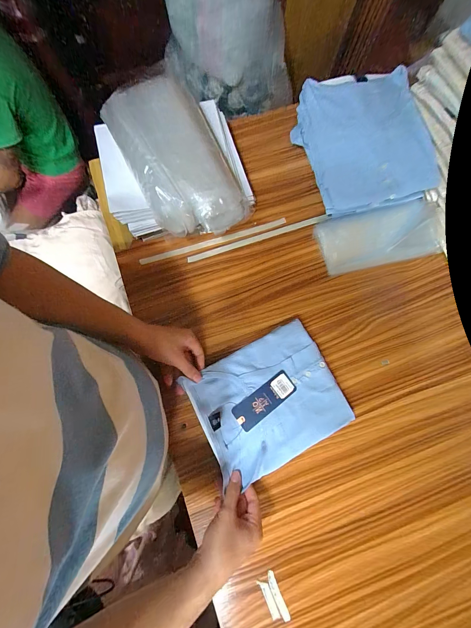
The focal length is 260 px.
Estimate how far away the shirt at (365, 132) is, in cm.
53.9
